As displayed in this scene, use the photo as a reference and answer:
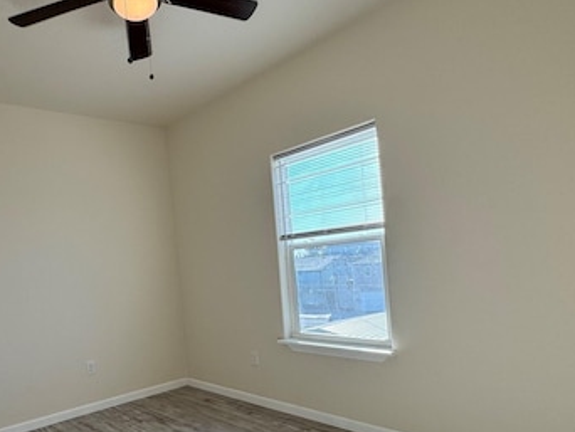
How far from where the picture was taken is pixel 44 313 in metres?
3.43

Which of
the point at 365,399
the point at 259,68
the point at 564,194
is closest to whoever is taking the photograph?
the point at 564,194

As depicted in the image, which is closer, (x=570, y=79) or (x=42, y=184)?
(x=570, y=79)

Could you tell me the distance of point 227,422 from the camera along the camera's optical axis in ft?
10.9

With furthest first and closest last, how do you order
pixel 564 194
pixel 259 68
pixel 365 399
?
1. pixel 259 68
2. pixel 365 399
3. pixel 564 194

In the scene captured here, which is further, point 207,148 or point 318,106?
point 207,148

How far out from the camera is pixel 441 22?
112 inches

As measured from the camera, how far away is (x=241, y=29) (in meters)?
3.01

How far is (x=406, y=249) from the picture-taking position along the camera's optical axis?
2951mm

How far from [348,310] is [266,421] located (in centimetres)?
110

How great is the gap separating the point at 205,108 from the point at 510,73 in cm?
247

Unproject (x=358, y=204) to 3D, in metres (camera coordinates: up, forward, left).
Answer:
(0.06, 3.21, -0.44)

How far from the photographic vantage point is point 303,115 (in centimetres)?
350

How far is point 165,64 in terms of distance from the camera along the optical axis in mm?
3280

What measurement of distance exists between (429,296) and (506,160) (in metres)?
0.83

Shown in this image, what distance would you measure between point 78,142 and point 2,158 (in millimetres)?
709

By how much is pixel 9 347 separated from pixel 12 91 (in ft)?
6.60

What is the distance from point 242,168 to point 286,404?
199 cm

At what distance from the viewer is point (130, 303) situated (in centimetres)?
408

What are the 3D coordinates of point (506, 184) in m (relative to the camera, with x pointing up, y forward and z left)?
(0.13, 2.61, -1.07)

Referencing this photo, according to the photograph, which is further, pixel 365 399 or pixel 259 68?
pixel 259 68

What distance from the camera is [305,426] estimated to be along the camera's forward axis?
3267 millimetres

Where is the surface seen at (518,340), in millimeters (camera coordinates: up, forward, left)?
(-662, 2538, -1152)
